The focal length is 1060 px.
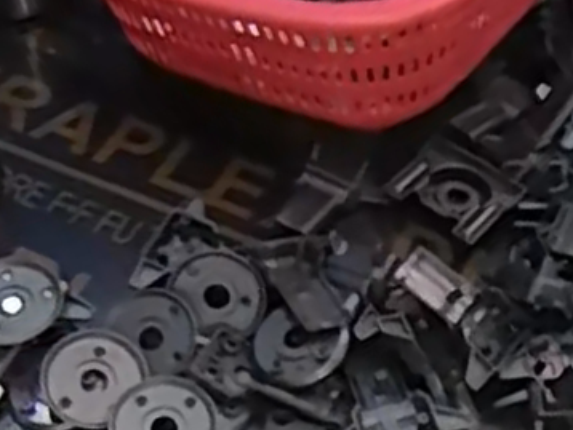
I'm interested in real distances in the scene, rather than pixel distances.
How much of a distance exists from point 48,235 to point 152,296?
0.252 feet

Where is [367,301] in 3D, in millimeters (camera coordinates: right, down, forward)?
(35, 38, 462)

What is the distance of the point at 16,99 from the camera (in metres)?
0.570

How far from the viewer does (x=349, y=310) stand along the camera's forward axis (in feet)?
1.507

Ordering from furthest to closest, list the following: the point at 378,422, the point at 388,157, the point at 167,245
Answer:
1. the point at 388,157
2. the point at 167,245
3. the point at 378,422

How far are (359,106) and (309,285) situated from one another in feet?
0.297

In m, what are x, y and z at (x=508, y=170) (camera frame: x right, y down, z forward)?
(0.109, -0.022, 0.515)

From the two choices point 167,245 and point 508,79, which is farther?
point 508,79

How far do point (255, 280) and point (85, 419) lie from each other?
93mm

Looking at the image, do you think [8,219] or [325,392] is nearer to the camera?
[325,392]

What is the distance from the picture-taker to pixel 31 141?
21.67 inches

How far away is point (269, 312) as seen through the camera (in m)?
0.467

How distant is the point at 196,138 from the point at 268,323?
12.6cm

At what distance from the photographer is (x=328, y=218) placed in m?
0.506

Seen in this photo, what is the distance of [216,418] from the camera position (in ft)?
1.436

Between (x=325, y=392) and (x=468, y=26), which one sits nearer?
(x=325, y=392)

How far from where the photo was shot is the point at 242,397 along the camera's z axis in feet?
1.453

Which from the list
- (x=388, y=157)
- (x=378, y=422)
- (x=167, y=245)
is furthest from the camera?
(x=388, y=157)

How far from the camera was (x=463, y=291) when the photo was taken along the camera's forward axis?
0.454 m

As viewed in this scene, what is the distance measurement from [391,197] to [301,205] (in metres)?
0.046

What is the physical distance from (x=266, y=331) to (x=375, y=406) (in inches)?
2.29

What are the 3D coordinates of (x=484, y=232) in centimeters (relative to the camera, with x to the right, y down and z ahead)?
(9.4, 0.8, 50.0)

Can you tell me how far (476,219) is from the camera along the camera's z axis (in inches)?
19.75
